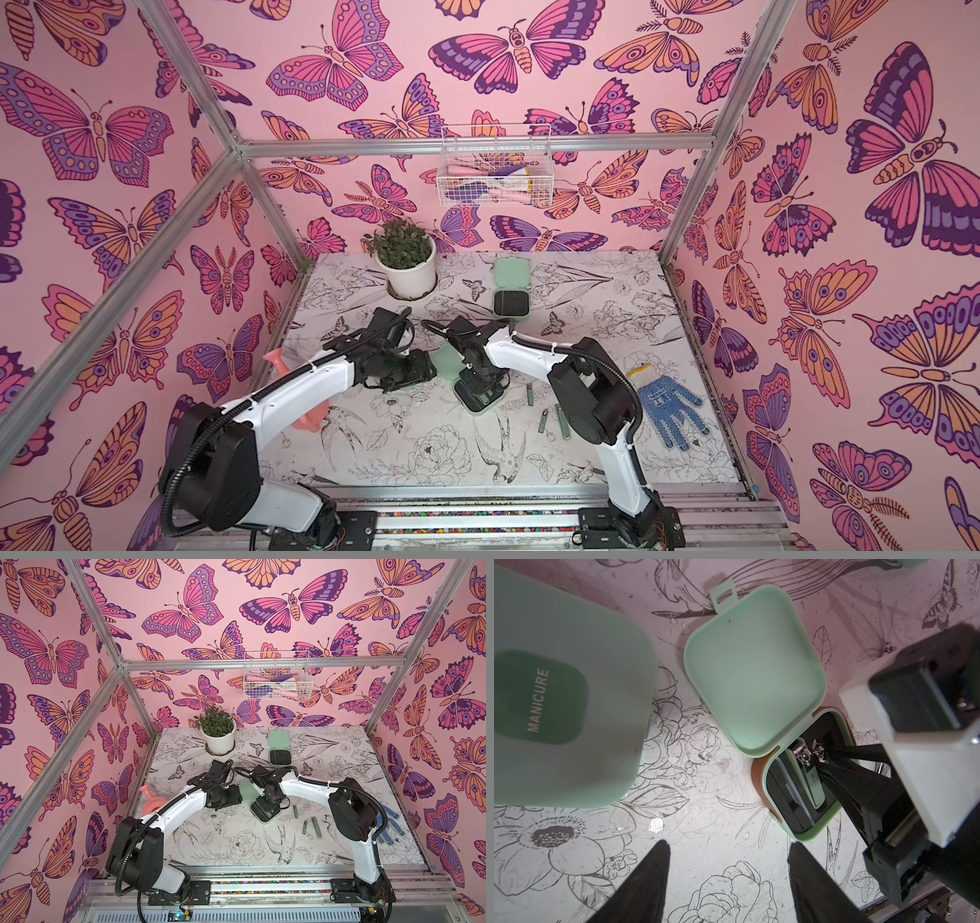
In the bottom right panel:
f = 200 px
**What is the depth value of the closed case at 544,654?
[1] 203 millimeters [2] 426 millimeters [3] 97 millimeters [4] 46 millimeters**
3

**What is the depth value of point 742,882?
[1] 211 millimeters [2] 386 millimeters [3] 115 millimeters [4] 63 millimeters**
1

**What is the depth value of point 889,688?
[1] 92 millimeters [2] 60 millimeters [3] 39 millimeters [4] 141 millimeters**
1

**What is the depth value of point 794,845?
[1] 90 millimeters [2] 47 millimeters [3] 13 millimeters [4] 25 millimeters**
1

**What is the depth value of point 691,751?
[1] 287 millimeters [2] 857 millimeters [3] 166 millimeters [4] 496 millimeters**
3

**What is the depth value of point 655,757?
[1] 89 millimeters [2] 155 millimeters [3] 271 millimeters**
2

